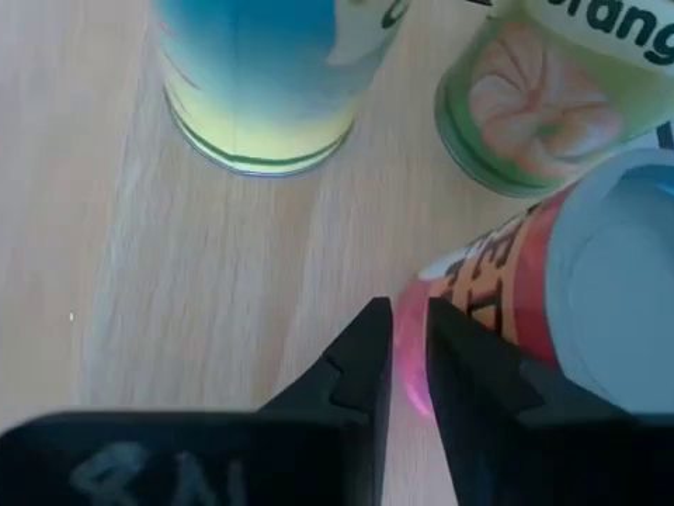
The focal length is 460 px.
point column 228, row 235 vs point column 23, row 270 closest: Point column 228, row 235.
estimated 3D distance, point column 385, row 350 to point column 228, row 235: 8 cm.
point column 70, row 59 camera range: 31 cm.
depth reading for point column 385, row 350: 8 cm.
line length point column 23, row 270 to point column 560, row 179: 28 cm.
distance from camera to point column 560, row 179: 16 cm.
